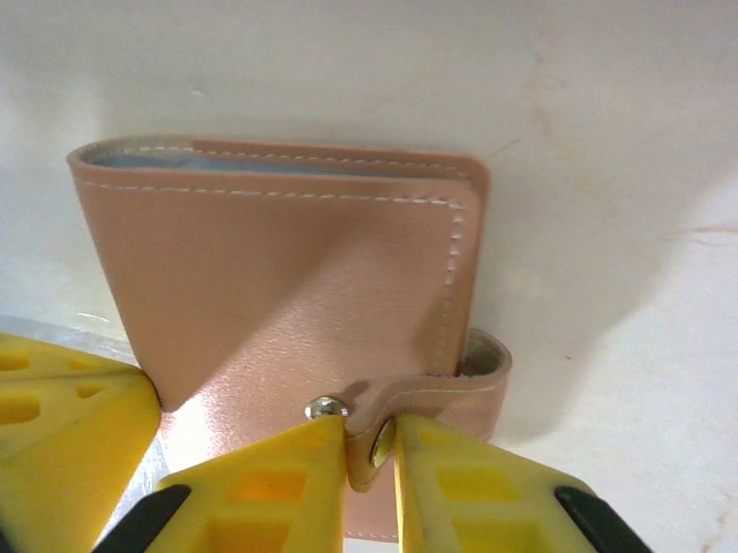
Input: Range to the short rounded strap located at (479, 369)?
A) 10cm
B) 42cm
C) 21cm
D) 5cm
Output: A
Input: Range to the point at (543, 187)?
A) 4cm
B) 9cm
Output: B
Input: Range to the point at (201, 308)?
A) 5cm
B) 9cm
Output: B
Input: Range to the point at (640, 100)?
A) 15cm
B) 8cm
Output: B
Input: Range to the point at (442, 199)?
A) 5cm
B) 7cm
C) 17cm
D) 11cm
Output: B
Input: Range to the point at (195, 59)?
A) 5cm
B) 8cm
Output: B
